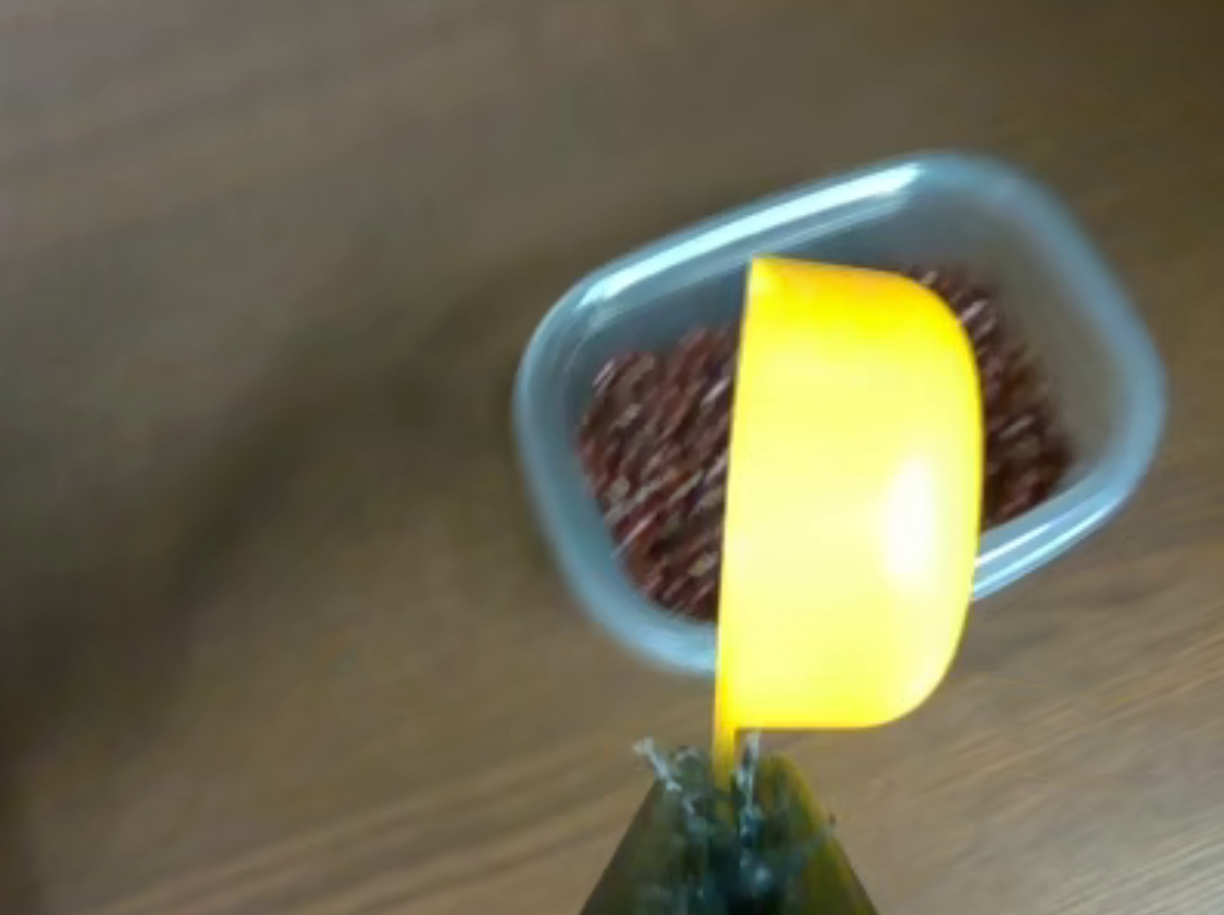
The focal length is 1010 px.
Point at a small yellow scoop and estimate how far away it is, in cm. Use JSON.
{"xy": [852, 488], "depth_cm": 9.5}
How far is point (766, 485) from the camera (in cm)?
9.5
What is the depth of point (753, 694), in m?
0.096
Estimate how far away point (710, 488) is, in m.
0.276
